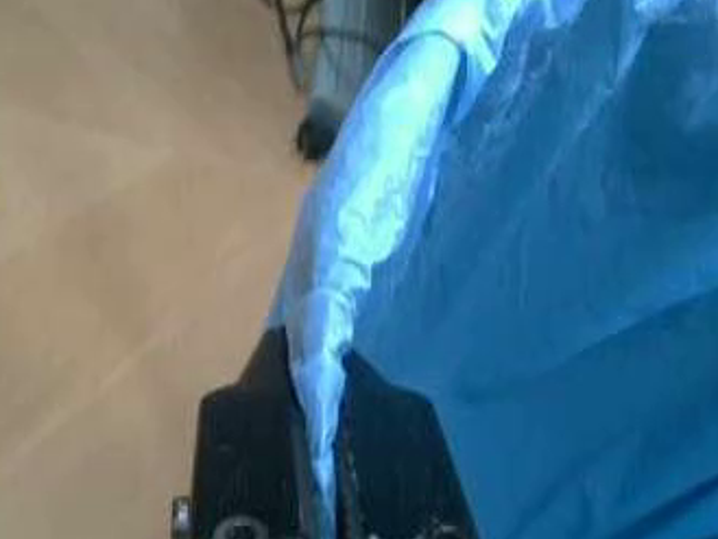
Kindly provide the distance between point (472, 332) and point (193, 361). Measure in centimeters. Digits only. 47
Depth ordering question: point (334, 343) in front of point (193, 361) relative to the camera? Yes.
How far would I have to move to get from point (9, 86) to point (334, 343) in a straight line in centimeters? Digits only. 74
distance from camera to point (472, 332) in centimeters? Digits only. 21
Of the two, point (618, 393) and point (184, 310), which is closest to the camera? point (618, 393)
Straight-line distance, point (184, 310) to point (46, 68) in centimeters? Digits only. 29
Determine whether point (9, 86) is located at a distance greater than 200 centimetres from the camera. No.
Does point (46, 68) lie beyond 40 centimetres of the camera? Yes.
